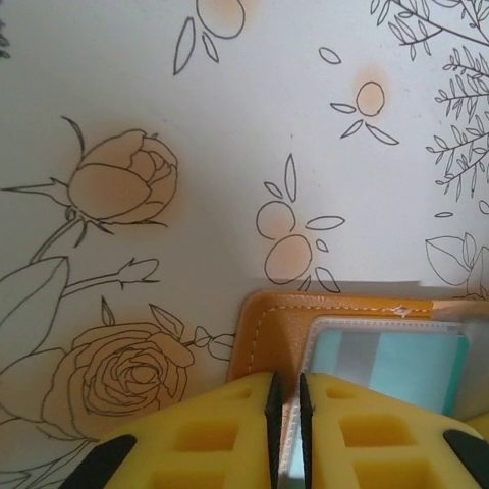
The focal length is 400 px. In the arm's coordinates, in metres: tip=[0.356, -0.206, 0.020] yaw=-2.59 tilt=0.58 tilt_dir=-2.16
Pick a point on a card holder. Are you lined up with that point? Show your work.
Card holder: pixel (259, 326)
Going straight down, the gripper lands at: (285, 387)
Gap right in the picture ≈ -0.005 m
Gap up in the picture ≈ 0.016 m
Picture right, in the arm's axes = (cos(yaw), sin(yaw)) = (cos(-2.59), sin(-2.59)) = (-0.852, -0.524)
Picture up, in the arm's axes = (-sin(yaw), cos(yaw)) = (0.524, -0.852)
Move = gap right × picture right + gap up × picture up = -0.005 × (-0.852, -0.524) + 0.016 × (0.524, -0.852) = (0.013, -0.011) m
Target = tip + move = (0.356, -0.206) + (0.013, -0.011) = (0.369, -0.217) m
Distance to move = √(0.013² + (-0.011)²) = 0.017 m
Lined up (within 0.02 m)? 0.017 < 0.02, so yes
